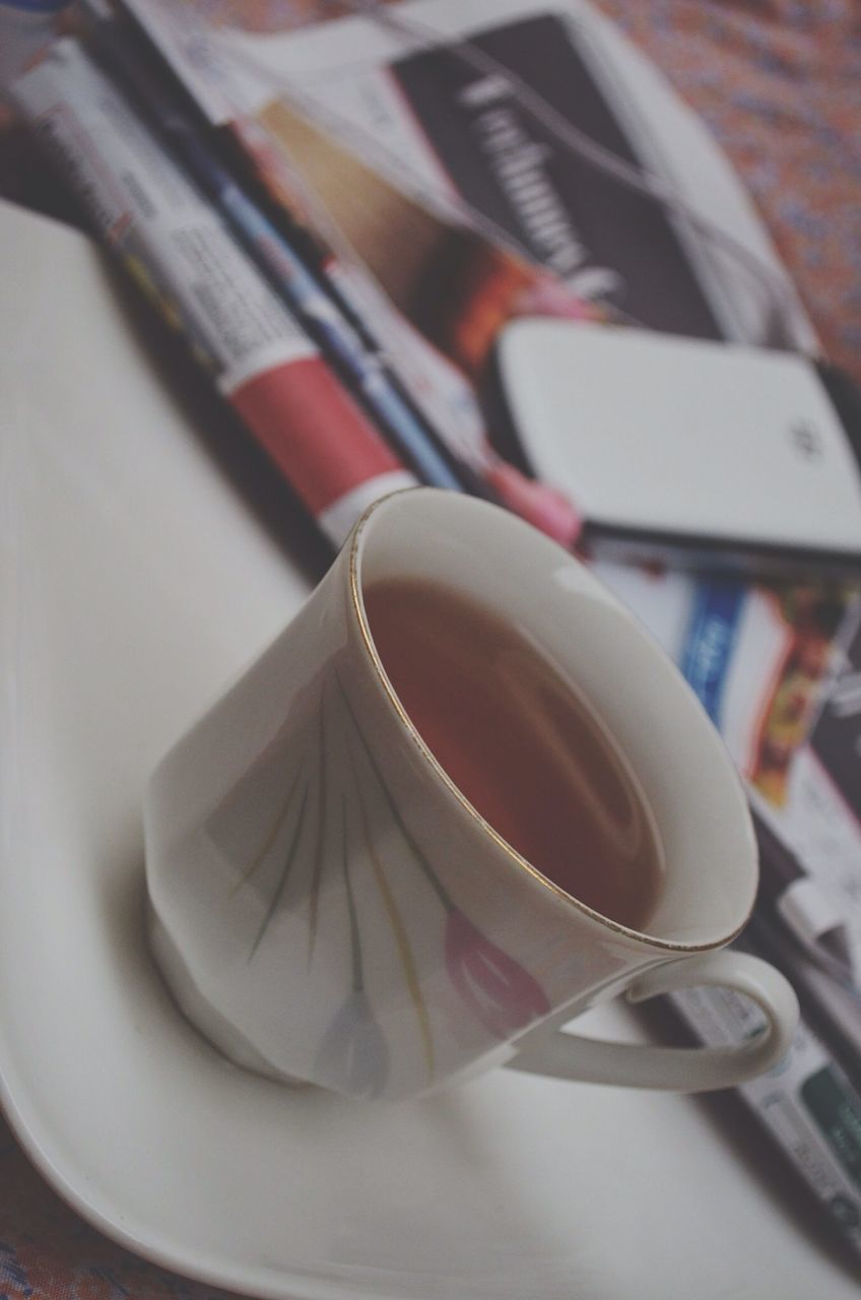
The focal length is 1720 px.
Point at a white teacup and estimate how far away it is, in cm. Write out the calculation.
Position in the image: (411, 873)
Edge pixels: (151, 790), (749, 910)
Apparent span = sqrt((749 - 151)**2 + (910 - 790)**2) = 610 px
True span ~ 8.9 cm
Distance from the camera = focal length * true span / apparent span = 1720 * 8.9 / 610 = 25.1 cm
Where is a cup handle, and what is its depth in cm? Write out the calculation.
Position in the image: (678, 1061)
Edge pixels: (509, 1066), (797, 1001)
Apparent span = sqrt((797 - 509)**2 + (1066 - 1001)**2) = 295 px
True span ~ 4.6 cm
Distance from the camera = focal length * true span / apparent span = 1720 * 4.6 / 295 = 26.8 cm
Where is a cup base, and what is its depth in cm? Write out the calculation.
Position in the image: (206, 1011)
Edge pixels: (147, 899), (296, 1089)
Apparent span = sqrt((296 - 147)**2 + (1089 - 899)**2) = 241 px
True span ~ 3.8 cm
Distance from the camera = focal length * true span / apparent span = 1720 * 3.8 / 241 = 27.1 cm
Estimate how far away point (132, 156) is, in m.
0.360
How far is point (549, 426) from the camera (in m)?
0.404
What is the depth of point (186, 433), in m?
0.352
